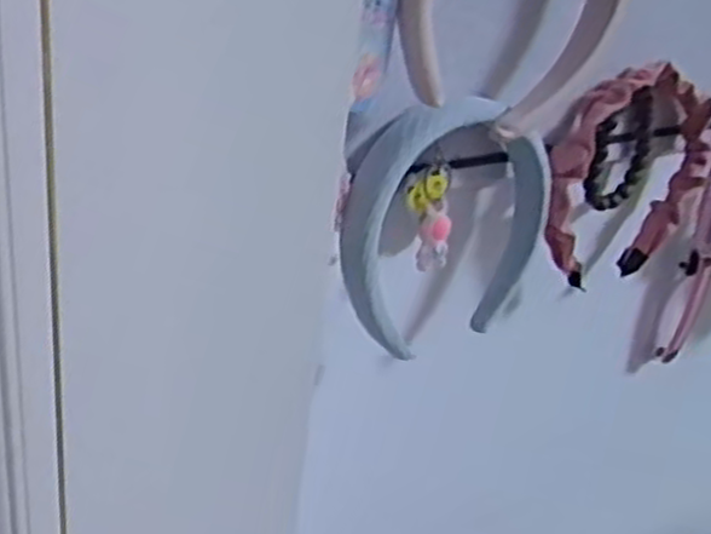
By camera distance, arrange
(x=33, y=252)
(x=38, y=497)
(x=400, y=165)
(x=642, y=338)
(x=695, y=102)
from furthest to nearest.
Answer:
1. (x=642, y=338)
2. (x=695, y=102)
3. (x=400, y=165)
4. (x=38, y=497)
5. (x=33, y=252)

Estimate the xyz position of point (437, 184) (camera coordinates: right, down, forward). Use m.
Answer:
(0.047, -0.048, 0.540)

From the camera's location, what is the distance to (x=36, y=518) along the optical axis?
1.125 feet

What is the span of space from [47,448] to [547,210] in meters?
0.358

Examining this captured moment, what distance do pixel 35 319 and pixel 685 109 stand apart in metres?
0.484

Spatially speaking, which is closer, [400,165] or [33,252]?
[33,252]

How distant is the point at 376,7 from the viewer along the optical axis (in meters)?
0.453

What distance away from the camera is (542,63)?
1.806 ft

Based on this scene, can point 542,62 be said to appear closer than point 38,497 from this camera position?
No

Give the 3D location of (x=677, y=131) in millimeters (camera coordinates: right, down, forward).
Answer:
(219, -93, 654)

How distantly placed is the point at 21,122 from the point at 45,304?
0.067 m

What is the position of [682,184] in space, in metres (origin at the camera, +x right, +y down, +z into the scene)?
(0.227, -0.057, 0.665)

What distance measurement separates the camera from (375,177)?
503 millimetres

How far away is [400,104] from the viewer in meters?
0.516

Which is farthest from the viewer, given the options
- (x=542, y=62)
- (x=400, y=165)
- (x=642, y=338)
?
(x=642, y=338)

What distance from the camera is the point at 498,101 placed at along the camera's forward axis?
0.531m

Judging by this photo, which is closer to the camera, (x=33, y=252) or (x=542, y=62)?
(x=33, y=252)

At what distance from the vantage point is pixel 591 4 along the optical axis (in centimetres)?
53.4

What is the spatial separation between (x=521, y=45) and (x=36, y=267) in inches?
13.90

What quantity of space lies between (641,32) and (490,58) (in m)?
0.157

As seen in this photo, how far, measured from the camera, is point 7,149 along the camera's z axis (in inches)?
10.70

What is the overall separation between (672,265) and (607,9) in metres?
0.284

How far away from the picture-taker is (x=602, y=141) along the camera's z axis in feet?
2.035
